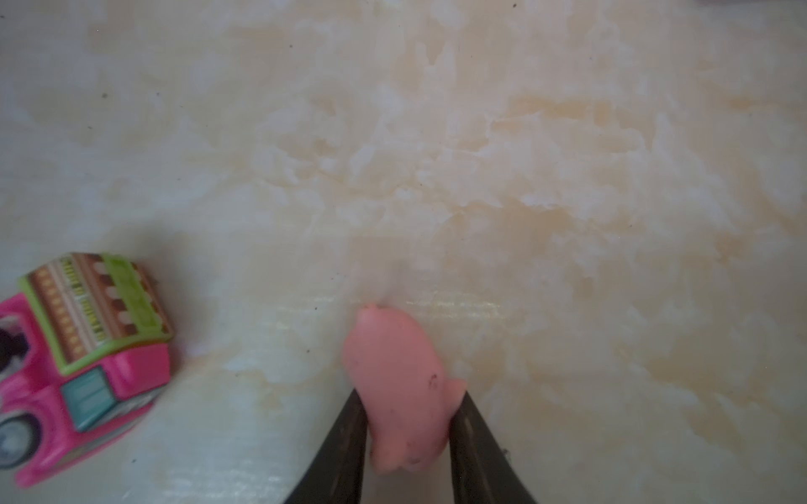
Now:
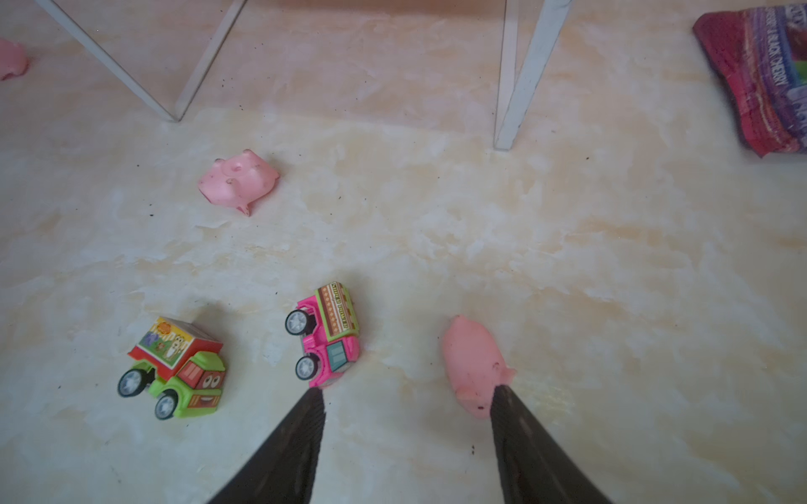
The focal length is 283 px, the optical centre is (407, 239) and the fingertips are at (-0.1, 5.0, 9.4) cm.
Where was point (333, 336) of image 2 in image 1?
[76, 363]
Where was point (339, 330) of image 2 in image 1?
[86, 349]
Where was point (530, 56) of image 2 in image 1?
out of view
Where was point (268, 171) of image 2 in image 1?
out of view
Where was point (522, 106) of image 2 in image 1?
out of view
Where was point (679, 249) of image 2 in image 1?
[630, 126]
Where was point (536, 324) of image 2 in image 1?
[461, 257]
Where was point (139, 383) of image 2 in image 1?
out of view
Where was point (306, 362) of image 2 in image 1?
[12, 431]
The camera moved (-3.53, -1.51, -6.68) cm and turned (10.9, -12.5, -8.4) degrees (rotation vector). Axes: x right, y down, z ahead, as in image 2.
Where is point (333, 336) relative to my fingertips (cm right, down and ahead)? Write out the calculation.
In image 1: (76, 363)
Lens distortion: small
With the camera's turn undone = (76, 363) rotated by (-10.9, 12.5, 8.4) degrees = (161, 358)
Shift in x = 161 − 333 = -172 px
Pixels from centre = 161 − 407 = -246 px
Depth = (focal length × move right − pixels from centre × move ahead) ÷ shift = (283 × (-3.53) − (-246) × (-6.68)) ÷ (-172) = (-998.99 − 1643.28) ÷ (-172) = -2642.27 ÷ (-172) = 15.4 cm
Right of the camera ≈ -4.0 cm
Down from the camera ≈ 4.9 cm
Offset = (right, down, depth) − fingertips = (-4.0, 4.9, 15.4) − (-0.1, 5.0, 9.4) = (-3.9, -0.1, 6.0) cm
Between the fingers? no
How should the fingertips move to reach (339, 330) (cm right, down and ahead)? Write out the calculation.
In image 1: (86, 349)
Lens distortion: small
With the camera's turn undone = (86, 349) rotated by (-10.9, 12.5, 8.4) degrees = (171, 347)
Shift in x = 171 − 339 = -168 px
Pixels from centre = 171 − 407 = -236 px
Depth = (focal length × move right − pixels from centre × move ahead) ÷ shift = (283 × (-3.53) − (-236) × (-6.68)) ÷ (-168) = (-998.99 − 1576.48) ÷ (-168) = -2575.47 ÷ (-168) = 15.3 cm
Right of the camera ≈ -3.7 cm
Down from the camera ≈ 4.7 cm
Offset = (right, down, depth) − fingertips = (-3.7, 4.7, 15.3) − (-0.1, 5.0, 9.4) = (-3.6, -0.3, 5.9) cm
Between the fingers? no
